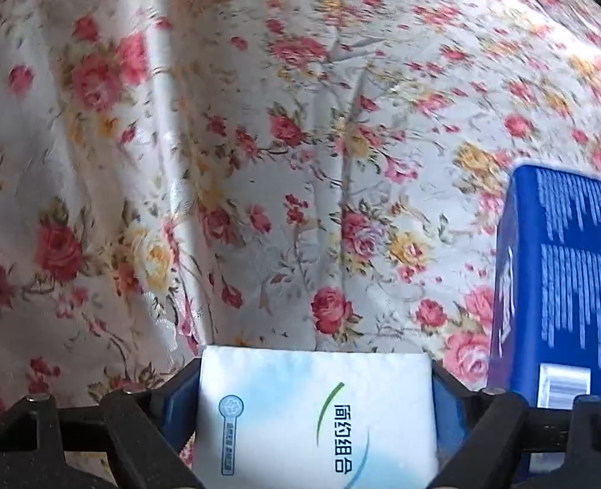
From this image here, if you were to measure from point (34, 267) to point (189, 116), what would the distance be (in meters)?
0.114

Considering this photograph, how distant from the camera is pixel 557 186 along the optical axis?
0.193m

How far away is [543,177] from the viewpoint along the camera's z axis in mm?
198

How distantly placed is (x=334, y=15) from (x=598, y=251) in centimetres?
30.1

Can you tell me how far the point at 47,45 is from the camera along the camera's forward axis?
6.44 inches

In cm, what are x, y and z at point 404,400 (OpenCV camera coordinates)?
(2.9, 4.3, 11.6)

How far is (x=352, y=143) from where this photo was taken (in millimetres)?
302

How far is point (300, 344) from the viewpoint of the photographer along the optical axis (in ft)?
0.720

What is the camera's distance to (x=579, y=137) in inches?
11.68

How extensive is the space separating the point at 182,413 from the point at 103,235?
101mm

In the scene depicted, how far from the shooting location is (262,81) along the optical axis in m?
0.305

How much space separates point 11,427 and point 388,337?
0.601 ft

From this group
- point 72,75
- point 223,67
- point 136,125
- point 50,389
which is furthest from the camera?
point 223,67

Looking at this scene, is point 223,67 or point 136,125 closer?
point 136,125

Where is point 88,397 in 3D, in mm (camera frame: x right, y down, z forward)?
(-86, 60, 157)

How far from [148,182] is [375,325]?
0.134m

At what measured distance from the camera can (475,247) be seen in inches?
9.73

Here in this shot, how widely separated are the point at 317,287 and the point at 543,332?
12.3 centimetres

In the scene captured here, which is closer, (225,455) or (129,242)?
(225,455)

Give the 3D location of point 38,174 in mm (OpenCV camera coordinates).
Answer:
(-104, -29, 153)

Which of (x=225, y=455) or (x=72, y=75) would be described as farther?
(x=72, y=75)

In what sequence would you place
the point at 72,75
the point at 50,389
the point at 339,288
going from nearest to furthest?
the point at 50,389
the point at 72,75
the point at 339,288

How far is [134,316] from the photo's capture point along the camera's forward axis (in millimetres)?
188
